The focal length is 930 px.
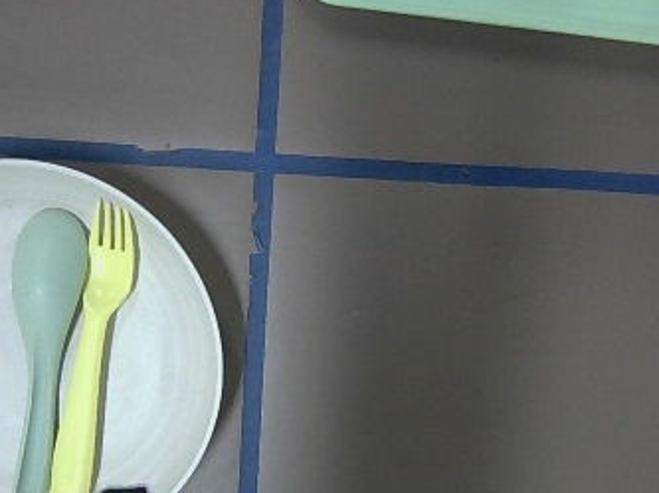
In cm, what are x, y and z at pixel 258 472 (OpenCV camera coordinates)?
(-3.7, 11.8, 48.1)

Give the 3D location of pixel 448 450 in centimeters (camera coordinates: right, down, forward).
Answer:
(6.2, 10.6, 47.6)

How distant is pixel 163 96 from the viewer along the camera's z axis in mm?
462

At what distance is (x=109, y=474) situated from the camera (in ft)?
1.568

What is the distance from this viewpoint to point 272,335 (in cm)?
47.3

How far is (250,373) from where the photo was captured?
0.476 m

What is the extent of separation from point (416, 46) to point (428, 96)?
2.4cm

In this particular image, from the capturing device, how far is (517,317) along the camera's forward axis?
0.468 metres

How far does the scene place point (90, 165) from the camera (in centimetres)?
46.8

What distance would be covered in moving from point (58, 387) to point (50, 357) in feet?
0.065

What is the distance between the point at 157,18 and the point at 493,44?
0.164m

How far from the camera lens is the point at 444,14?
0.443 meters

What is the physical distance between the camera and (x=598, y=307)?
0.466 m

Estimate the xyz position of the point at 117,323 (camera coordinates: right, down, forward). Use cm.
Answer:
(-10.7, 3.9, 47.2)

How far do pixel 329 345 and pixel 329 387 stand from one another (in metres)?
0.022

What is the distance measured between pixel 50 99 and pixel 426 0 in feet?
0.623

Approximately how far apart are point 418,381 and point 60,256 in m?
0.189

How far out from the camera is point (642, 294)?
0.465m
